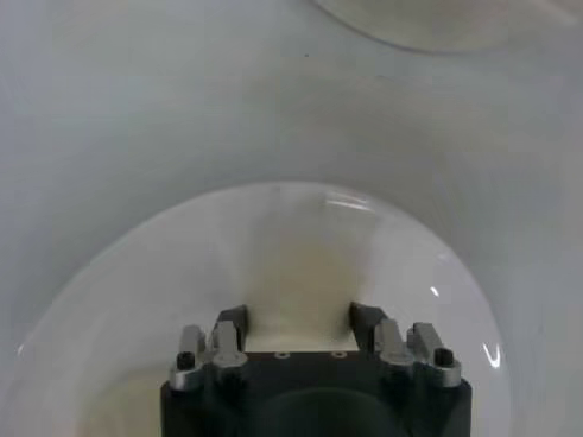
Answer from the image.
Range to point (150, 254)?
22.0cm

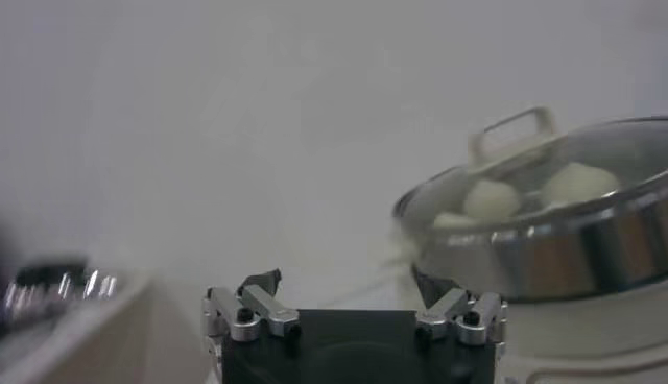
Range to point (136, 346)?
70.5cm

